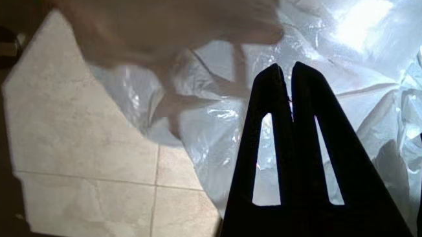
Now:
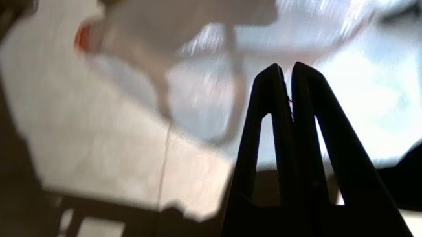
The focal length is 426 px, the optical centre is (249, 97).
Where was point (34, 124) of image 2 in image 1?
[20, 170]
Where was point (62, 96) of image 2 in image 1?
[47, 141]
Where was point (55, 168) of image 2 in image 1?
[43, 213]
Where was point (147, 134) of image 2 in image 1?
[135, 176]
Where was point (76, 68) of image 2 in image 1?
[61, 115]
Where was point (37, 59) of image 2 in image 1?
[21, 105]
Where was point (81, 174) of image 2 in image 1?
[69, 219]
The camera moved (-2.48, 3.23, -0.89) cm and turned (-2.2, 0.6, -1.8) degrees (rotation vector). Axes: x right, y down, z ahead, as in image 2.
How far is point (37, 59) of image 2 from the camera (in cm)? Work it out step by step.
In image 1: (21, 105)
Lens distortion: small
Without the rotation = (21, 105) rotated by (2.2, -0.6, 1.8) degrees = (15, 81)
Shift in x = 15 - 37 = -22 px
Pixels from centre = 15 - 249 = -234 px
Depth = (focal length × move right - pixels from centre × move ahead) / shift = (426 × (-2.48) - (-234) × (-0.89)) / (-22) = (-1056.48 - 208.26) / (-22) = -1264.74 / (-22) = 57.5 cm
